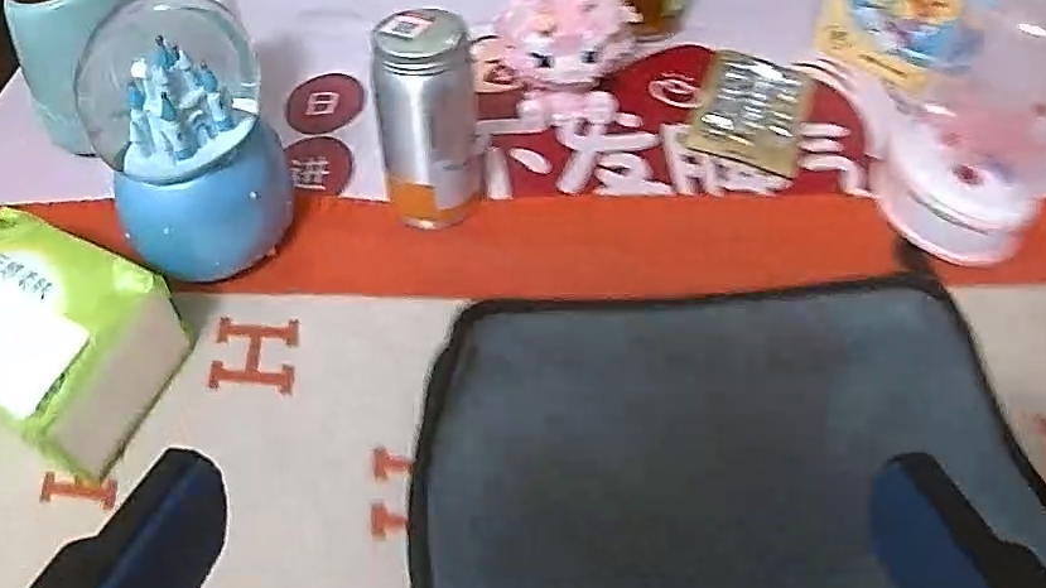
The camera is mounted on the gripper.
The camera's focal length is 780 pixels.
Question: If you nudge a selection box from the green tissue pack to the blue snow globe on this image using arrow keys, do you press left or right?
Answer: right

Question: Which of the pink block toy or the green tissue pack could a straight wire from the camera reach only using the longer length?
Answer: the pink block toy

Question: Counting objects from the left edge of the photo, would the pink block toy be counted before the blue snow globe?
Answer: no

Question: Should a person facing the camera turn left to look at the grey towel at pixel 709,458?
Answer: yes

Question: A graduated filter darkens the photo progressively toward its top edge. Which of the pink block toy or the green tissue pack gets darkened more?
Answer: the pink block toy

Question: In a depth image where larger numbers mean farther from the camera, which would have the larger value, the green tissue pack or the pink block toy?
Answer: the pink block toy

